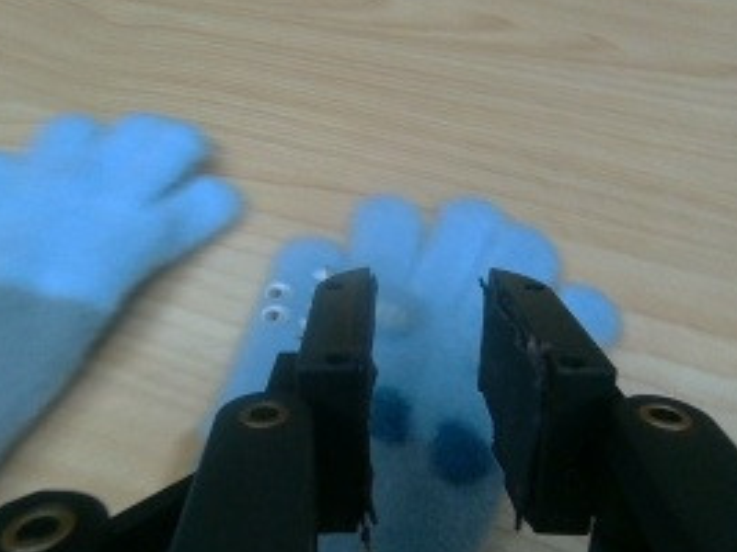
The point at column 155, row 260 vs the point at column 329, row 423, which is nearer the lens?
Answer:
point at column 329, row 423
I want the one farther from the camera, the point at column 133, row 445 or the point at column 169, row 249.
Answer:
point at column 169, row 249
Find the depth of the point at column 327, row 498. Use centimeters. Number only.
Answer:
7.6
Is it the point at column 710, row 467 or the point at column 219, row 376 that's farther from the camera?
Answer:
point at column 219, row 376
Could you tell me how far apart the point at column 169, row 249 and the point at column 133, row 445 really are in centimeters? Number only.
Answer:
5.3
Please estimate how far the point at column 219, row 376 lies from the point at column 329, row 423. Use centimeters. Number only.
Answer:
8.4
